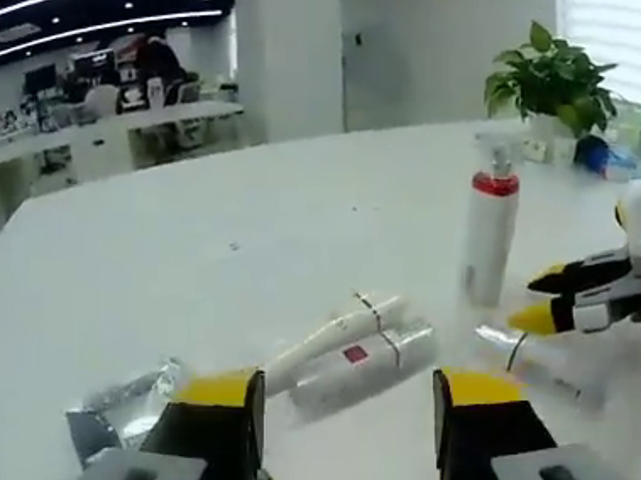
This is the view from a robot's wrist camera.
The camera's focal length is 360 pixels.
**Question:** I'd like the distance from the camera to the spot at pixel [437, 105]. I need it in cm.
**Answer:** About 271.5 cm.

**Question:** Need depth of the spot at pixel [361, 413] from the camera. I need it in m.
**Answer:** Roughly 0.238 m from the viewpoint.

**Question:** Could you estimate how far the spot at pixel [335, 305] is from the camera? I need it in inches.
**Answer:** 14.0 in or so.

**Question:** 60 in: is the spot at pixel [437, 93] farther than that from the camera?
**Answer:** Yes

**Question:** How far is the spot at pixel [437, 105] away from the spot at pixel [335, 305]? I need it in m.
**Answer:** Approximately 2.801 m.

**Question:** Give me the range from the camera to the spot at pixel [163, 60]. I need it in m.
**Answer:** Looks like 3.046 m.

